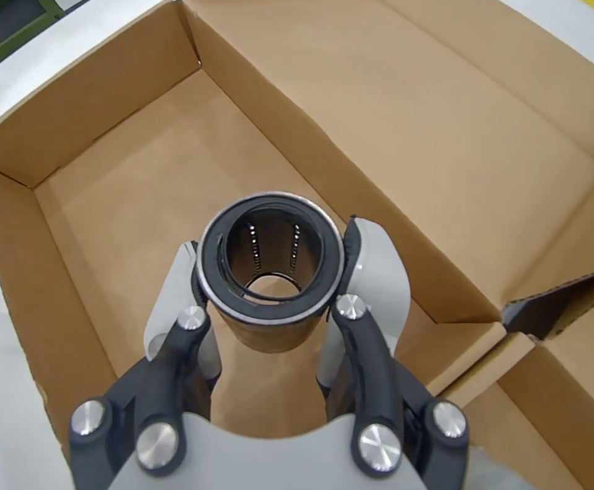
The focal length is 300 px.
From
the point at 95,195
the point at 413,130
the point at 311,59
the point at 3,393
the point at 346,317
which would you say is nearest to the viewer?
the point at 346,317

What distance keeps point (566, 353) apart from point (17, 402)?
0.856 feet

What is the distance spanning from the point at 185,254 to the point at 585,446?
21.5cm

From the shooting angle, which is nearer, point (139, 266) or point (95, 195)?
point (139, 266)

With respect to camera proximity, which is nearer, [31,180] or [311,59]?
[311,59]

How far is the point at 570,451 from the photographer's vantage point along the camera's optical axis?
0.506 feet

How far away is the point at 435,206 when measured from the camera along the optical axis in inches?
6.10

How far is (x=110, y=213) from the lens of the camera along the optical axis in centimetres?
24.2

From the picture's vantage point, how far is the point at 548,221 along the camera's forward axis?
16.5 cm

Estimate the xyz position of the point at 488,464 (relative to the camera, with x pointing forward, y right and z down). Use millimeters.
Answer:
(143, 95, 109)

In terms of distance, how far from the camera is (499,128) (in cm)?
21.2

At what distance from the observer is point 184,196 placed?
0.240 m

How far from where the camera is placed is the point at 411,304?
7.92 inches

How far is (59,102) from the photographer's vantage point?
0.221m

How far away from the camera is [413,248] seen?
16.2 cm

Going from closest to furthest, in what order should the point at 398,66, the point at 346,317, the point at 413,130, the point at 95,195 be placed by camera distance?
the point at 346,317
the point at 413,130
the point at 398,66
the point at 95,195

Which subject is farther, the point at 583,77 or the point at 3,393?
the point at 583,77

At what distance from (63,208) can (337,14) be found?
0.994 ft

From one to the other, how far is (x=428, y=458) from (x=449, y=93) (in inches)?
9.52

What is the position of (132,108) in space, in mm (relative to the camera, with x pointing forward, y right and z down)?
(263, -155, -128)

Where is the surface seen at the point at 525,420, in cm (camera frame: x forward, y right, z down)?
(17.5, 13.8, 10.6)

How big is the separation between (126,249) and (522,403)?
0.958ft

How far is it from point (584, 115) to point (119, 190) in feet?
1.307
